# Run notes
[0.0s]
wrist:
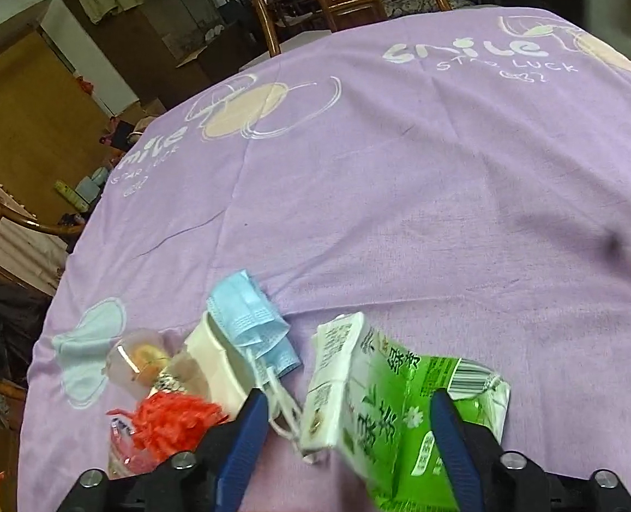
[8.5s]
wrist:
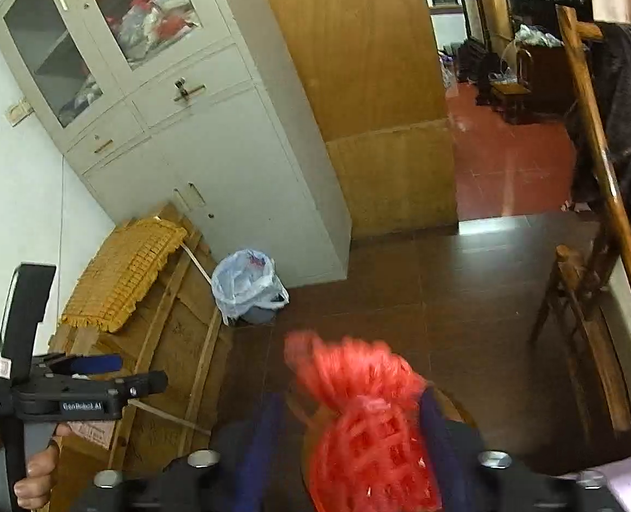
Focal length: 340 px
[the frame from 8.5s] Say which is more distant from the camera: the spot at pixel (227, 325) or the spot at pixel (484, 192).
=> Of the spot at pixel (227, 325) and the spot at pixel (484, 192), the one farther from the camera is the spot at pixel (484, 192).
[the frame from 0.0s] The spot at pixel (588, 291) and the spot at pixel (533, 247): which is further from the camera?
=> As for the spot at pixel (588, 291) and the spot at pixel (533, 247), the farther away is the spot at pixel (533, 247).
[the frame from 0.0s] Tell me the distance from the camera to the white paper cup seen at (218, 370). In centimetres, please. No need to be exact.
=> The z-distance from the camera to the white paper cup seen at (218, 370) is 17 centimetres.
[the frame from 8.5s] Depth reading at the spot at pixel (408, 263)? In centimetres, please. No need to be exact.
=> The spot at pixel (408, 263) has a depth from the camera of 138 centimetres.
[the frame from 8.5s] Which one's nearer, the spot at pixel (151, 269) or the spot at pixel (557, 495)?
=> Of the spot at pixel (557, 495) and the spot at pixel (151, 269), the one nearer the lens is the spot at pixel (557, 495).
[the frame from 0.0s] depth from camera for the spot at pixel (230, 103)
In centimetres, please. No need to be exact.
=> Seen from the camera, the spot at pixel (230, 103) lies at a depth of 54 centimetres.
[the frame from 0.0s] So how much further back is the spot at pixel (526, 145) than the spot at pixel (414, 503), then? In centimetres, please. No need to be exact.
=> Taking the spot at pixel (414, 503) as the reference, the spot at pixel (526, 145) is farther away by 11 centimetres.
